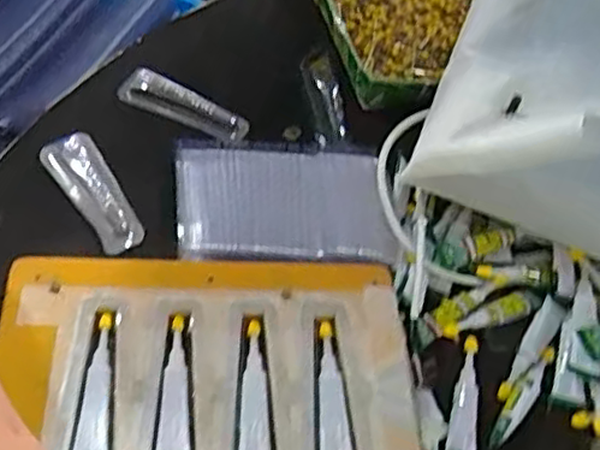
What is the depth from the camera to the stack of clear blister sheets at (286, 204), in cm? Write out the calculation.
Edge pixels: (175, 200), (380, 207)
Real size parallel to the image plane ≈ 13.7 cm
Size in pixels = √((380 - 175)² + (207 - 200)²) = 205 px
Focal length ≈ 720 px
Distance from the camera = focal length × real size / size in pixels = 720 × 13.7 / 205 = 48.1 cm
